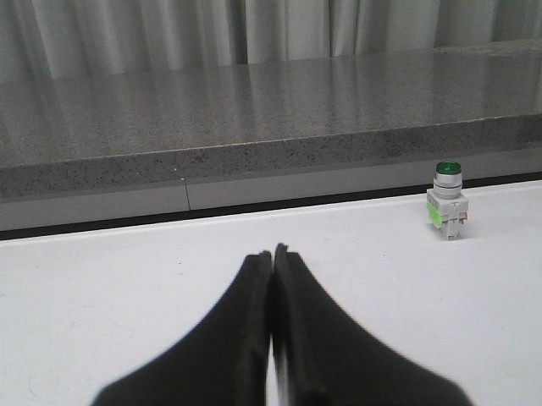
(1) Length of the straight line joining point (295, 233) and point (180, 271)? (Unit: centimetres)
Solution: My estimate is 13.8 centimetres.
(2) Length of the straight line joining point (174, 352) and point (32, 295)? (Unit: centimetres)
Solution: My estimate is 42.1 centimetres.
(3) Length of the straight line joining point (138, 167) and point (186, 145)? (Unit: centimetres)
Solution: My estimate is 6.3 centimetres.
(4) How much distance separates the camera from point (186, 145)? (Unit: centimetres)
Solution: I'd estimate 50.9 centimetres.
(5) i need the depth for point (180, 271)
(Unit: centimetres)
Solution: Looks like 43.6 centimetres.
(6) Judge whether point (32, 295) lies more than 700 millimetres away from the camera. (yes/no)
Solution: No
